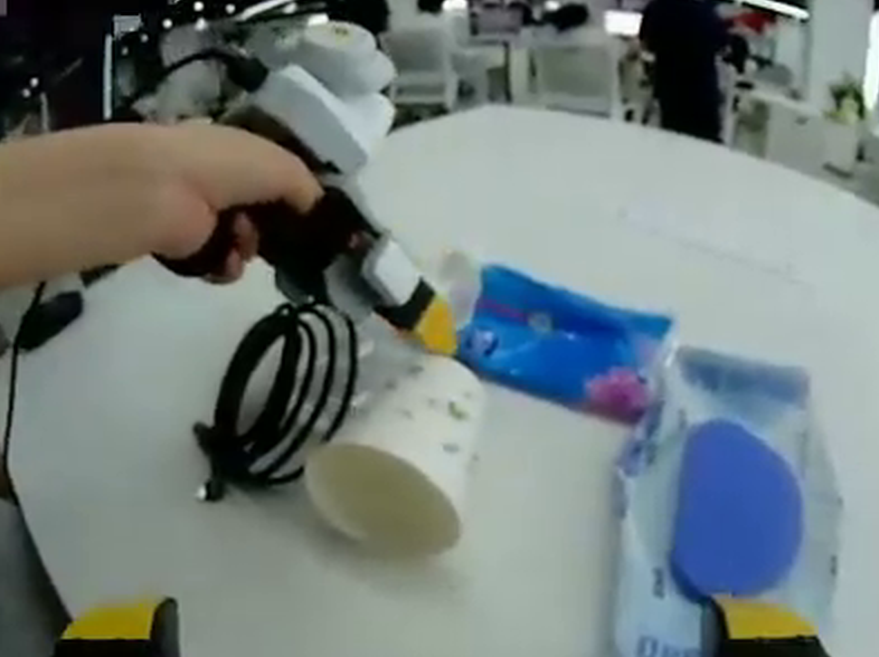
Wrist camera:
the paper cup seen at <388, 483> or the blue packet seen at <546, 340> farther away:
blue packet
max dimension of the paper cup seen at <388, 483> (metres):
0.08
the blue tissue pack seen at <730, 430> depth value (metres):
0.23
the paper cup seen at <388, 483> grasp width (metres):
0.06
